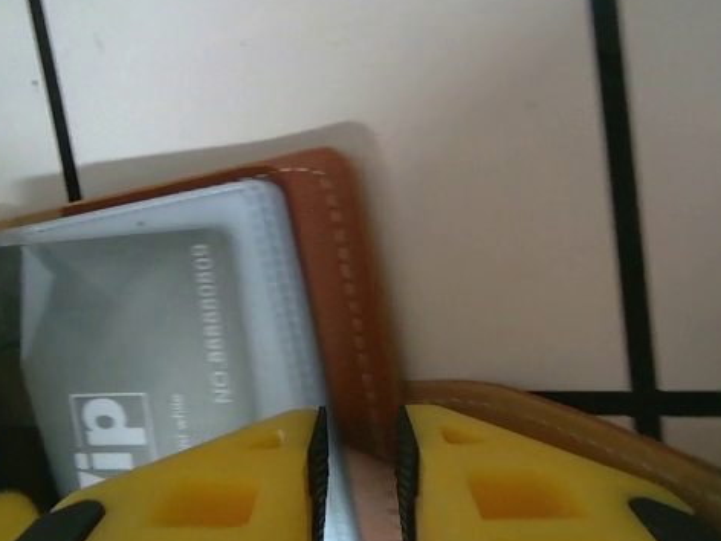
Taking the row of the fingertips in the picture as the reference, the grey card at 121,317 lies above it.
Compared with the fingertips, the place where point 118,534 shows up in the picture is lower.
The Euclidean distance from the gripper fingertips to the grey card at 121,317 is 4.7 cm.
